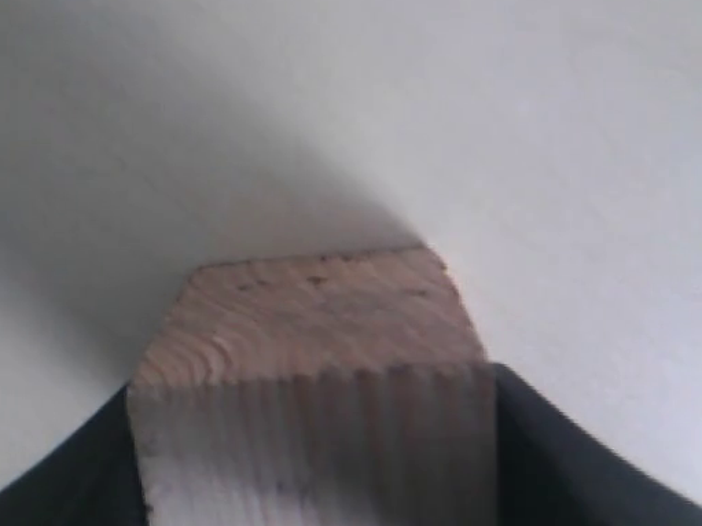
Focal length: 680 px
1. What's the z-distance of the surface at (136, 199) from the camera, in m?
0.136
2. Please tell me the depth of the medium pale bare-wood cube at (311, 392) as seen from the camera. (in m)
0.090
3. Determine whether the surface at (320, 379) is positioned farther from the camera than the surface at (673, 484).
No
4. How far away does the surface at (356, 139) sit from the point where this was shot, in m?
0.134
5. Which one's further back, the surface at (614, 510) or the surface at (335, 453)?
surface at (335, 453)
